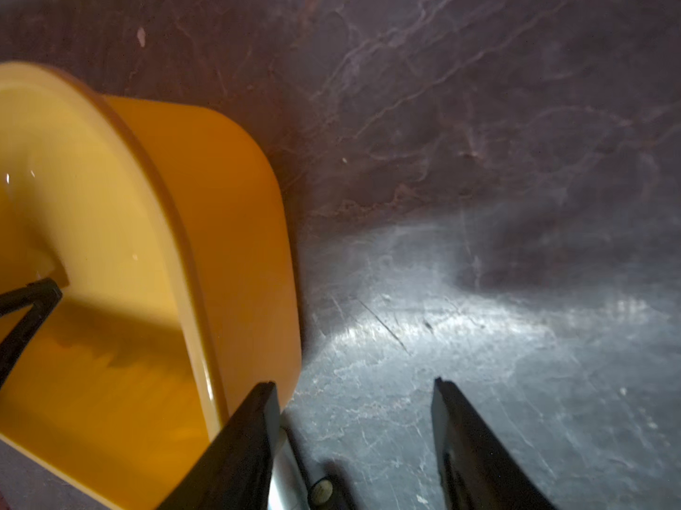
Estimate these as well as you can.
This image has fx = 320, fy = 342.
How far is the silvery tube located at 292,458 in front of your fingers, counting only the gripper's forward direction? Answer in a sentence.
The fingertips would come level with the silvery tube located at 292,458 after a forward move of 4.2 centimetres.
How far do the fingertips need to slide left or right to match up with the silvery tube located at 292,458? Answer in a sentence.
To be in line with the silvery tube located at 292,458, the fingertips should slide 3.5 centimetres to the left.
